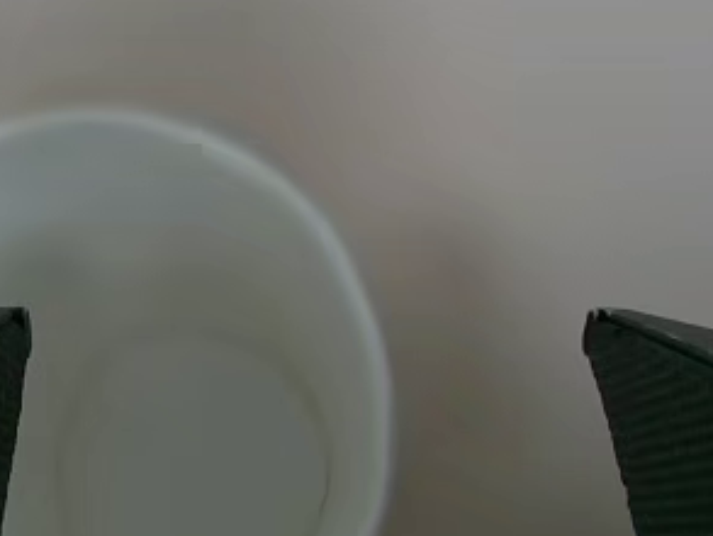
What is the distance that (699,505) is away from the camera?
0.086 metres

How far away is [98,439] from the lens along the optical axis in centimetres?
17.3

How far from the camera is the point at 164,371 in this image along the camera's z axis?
175 millimetres

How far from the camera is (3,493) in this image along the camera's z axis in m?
0.088

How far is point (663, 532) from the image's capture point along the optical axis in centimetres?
9.3

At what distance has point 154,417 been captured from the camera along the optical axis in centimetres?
17.3
